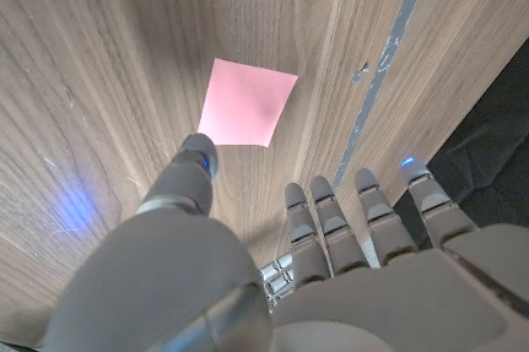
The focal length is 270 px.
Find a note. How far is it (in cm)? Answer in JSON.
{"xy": [247, 103], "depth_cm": 23.7}
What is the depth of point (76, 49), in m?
0.153
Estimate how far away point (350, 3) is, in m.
0.209
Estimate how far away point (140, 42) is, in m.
0.165
